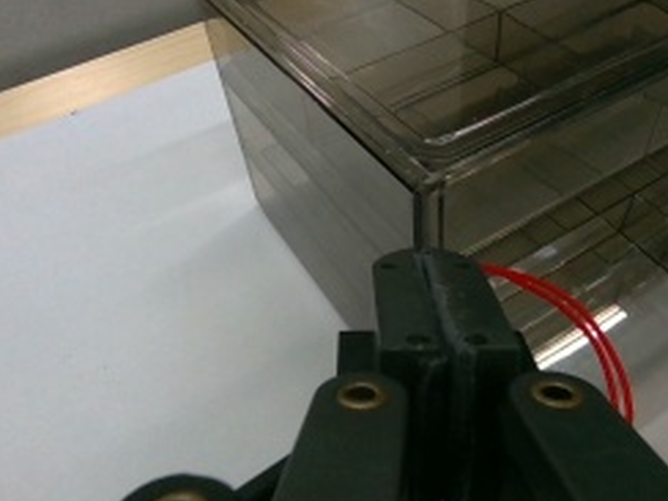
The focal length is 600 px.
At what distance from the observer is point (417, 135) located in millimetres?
129

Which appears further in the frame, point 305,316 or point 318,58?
point 305,316

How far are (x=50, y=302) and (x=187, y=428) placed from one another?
0.09m

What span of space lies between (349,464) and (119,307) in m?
0.21

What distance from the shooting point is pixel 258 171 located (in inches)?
9.53

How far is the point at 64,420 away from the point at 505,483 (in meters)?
0.18

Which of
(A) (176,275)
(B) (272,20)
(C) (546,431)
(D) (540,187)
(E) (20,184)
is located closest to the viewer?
(C) (546,431)

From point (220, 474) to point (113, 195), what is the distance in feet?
0.53

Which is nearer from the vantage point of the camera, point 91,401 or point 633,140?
point 633,140

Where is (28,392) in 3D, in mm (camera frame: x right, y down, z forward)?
(-112, 52, 224)

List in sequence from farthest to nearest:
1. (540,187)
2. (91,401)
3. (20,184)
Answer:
(20,184)
(91,401)
(540,187)

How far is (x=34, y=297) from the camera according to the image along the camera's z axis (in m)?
0.26

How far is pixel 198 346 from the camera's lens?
0.23 m

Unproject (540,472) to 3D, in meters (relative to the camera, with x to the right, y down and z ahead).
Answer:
(0.022, 0.023, 0.061)

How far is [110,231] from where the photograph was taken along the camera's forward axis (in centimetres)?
28.0

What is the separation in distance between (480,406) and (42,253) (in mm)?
250

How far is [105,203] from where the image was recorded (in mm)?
295

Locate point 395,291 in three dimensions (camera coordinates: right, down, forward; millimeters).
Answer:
(10, 6, 92)

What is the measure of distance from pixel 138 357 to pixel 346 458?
186 mm

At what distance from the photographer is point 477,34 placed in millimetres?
209

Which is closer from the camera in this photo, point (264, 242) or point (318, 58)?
point (318, 58)

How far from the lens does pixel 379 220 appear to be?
0.14 metres

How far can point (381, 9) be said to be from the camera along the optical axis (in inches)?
8.36
